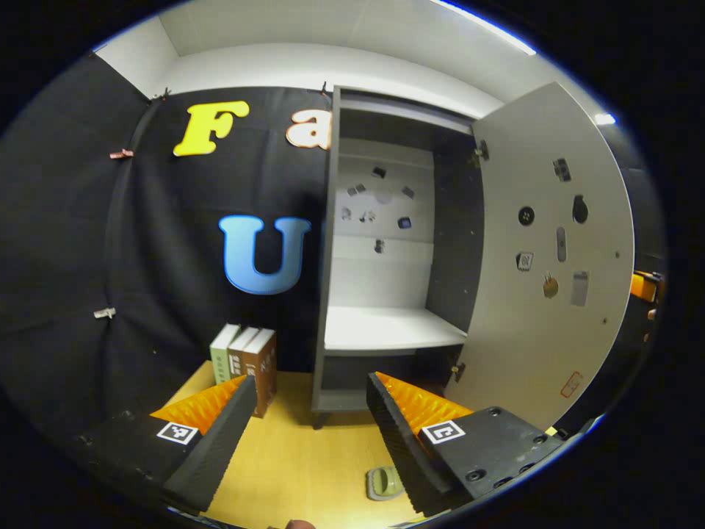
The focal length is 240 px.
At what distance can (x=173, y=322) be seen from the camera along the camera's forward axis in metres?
0.682

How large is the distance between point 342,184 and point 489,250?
501 mm

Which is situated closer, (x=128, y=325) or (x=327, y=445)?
(x=327, y=445)

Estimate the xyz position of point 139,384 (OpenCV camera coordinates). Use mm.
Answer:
(-858, 591, 545)

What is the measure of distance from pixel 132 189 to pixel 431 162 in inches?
44.91

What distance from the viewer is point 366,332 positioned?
1.724 ft

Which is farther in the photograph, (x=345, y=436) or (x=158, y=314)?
(x=158, y=314)

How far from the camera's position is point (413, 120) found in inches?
18.73

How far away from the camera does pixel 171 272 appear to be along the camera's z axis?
2.139ft

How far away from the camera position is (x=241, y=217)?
75.2 centimetres

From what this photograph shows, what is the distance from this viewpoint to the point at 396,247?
751 mm

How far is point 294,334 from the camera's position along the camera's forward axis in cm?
84.2

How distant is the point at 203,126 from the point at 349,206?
2.330 feet

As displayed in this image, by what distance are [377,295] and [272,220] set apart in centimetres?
47.3

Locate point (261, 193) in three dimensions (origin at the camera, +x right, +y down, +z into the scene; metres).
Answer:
(-0.318, -0.294, 0.764)

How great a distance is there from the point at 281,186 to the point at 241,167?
7.04 inches

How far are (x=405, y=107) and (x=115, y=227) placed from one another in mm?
1046

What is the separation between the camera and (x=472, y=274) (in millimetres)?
542

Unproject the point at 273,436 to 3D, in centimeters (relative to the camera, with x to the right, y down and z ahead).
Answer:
(-17.7, 51.4, 42.9)

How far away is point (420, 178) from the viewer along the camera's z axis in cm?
75.9
